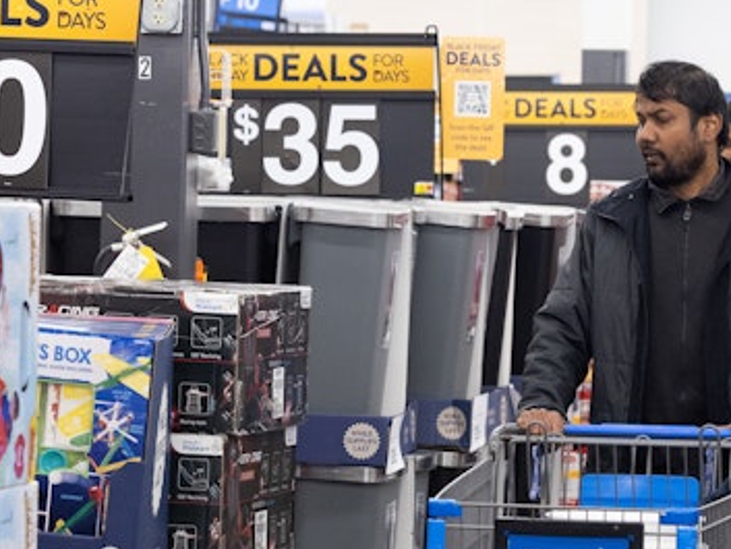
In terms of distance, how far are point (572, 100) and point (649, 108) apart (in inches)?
285

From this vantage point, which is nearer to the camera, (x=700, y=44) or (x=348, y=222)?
(x=348, y=222)

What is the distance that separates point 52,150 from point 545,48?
1072 inches

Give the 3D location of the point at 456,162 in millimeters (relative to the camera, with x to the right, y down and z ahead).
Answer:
(446, -549, 12424)

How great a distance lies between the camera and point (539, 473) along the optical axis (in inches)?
200

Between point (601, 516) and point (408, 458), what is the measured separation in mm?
2258

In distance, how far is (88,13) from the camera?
585 centimetres

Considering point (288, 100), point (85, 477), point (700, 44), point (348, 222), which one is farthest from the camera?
point (700, 44)

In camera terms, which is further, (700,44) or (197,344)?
(700,44)

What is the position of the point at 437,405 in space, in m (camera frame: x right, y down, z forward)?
(0.21, 0.37, 7.16)

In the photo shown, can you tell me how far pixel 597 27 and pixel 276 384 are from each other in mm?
8447

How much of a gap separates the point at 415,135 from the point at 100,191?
3.58 m

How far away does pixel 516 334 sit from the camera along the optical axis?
324 inches

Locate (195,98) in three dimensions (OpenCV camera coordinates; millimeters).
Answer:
(-448, -464, 6630)

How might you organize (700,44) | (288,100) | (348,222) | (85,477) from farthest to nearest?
(700,44), (288,100), (348,222), (85,477)

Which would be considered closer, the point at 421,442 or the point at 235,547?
the point at 235,547

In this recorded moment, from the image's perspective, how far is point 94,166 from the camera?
579 centimetres

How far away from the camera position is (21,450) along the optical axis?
3.79 metres

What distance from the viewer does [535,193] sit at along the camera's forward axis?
1269 centimetres

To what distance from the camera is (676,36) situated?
108ft

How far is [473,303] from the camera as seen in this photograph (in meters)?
7.24

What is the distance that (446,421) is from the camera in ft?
23.6

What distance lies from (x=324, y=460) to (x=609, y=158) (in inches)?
234
